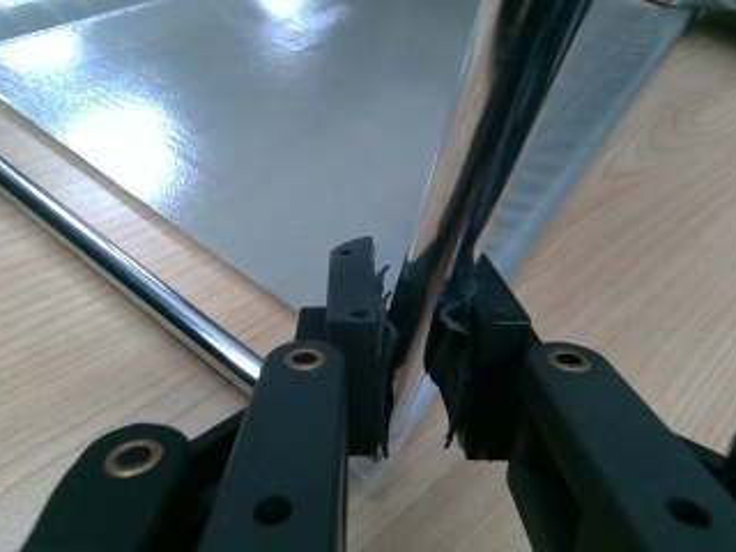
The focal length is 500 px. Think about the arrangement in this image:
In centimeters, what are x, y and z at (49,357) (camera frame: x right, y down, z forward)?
(-8.7, 2.2, 13.2)

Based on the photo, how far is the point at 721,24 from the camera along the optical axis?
41.0 centimetres

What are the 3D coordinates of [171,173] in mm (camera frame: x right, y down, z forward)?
(-75, -39, 189)

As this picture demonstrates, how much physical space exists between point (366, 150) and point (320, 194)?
0.038 meters

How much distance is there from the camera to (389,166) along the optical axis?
0.707ft

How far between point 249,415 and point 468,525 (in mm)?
83

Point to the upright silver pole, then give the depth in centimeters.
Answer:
[477, 173], 7.4 centimeters

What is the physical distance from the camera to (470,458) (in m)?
0.085

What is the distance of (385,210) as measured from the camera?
19.7 centimetres

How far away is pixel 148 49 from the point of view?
0.247 meters

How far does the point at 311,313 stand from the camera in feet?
0.303

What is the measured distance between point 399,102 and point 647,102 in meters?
0.153

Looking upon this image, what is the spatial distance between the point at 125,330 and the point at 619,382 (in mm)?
127

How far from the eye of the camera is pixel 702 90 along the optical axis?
0.316 meters

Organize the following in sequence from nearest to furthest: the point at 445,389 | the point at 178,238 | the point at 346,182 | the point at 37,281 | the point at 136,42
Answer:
the point at 445,389, the point at 37,281, the point at 178,238, the point at 346,182, the point at 136,42

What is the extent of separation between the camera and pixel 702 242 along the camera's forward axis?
0.692 ft

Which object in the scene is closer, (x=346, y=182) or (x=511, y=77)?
(x=511, y=77)

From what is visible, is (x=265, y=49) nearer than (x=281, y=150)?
No
